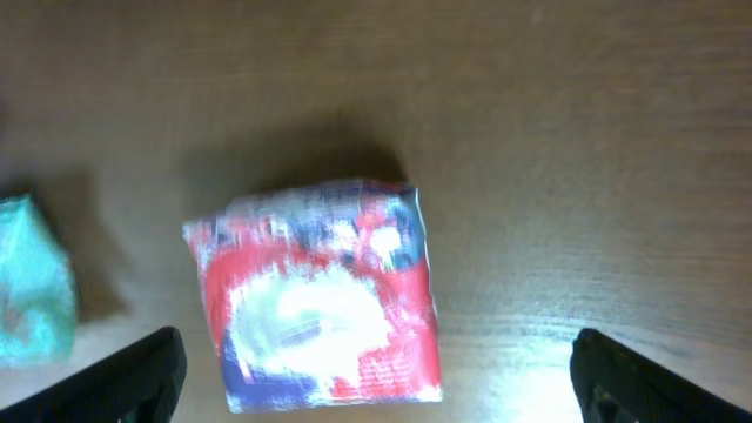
Along the gripper's pointing direction, the pale green toilet tissue pack lies ahead of the fingertips by 5.6 inches.
The TCP must translate sideways to align with the pale green toilet tissue pack, by 9.1 inches left.
